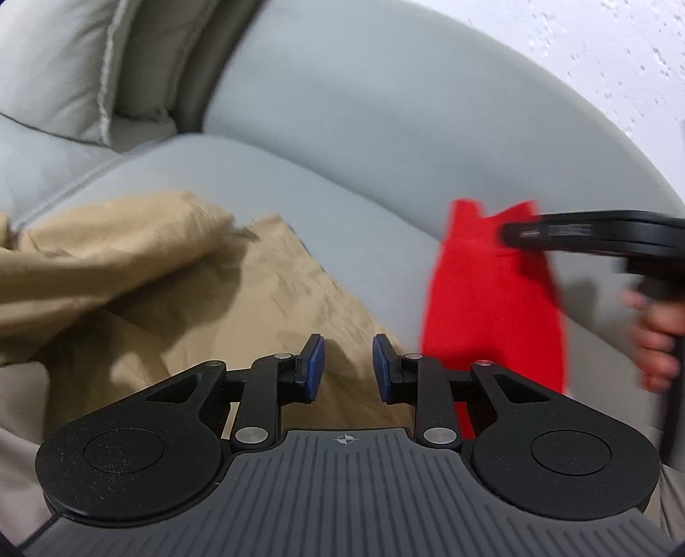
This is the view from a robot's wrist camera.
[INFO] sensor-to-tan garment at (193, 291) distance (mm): 180
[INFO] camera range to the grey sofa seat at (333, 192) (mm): 336
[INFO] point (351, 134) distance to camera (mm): 354
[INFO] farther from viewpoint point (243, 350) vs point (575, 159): point (575, 159)
